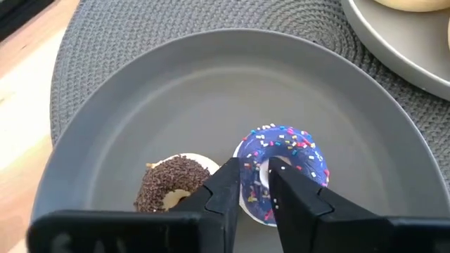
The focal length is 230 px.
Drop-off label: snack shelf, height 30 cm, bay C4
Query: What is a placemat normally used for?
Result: It protects the table from spills, scratches and heat under dishes.
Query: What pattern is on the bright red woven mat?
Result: The mat is grey, not red.
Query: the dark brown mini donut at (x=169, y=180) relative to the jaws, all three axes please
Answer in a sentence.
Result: I can touch the dark brown mini donut at (x=169, y=180) with my fingertips by moving 3.7 centimetres to the left, 0.4 centimetres down and 0.4 centimetres back.
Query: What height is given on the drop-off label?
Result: 30 cm
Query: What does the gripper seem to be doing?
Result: It seems to be picking up or putting down a donut.
